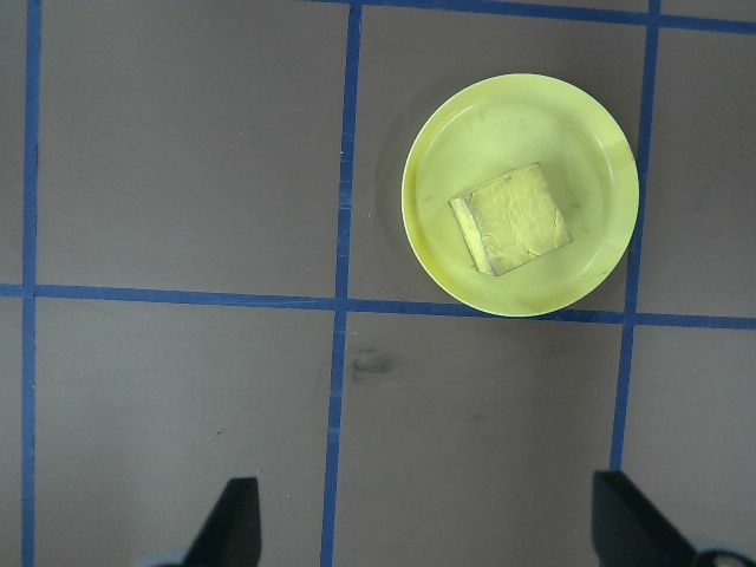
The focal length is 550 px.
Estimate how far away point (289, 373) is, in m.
0.445
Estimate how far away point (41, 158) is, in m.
0.421
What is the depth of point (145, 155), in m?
0.425
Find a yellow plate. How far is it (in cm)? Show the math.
Location: (508, 123)
Opposite edges: (519, 75), (519, 315)
Span in pixels = 315 - 75 = 240 px
Physical span ~ 18.6 cm
Distance = focal length * physical span / span in pixels = 550 * 18.6 / 240 = 42.6 cm
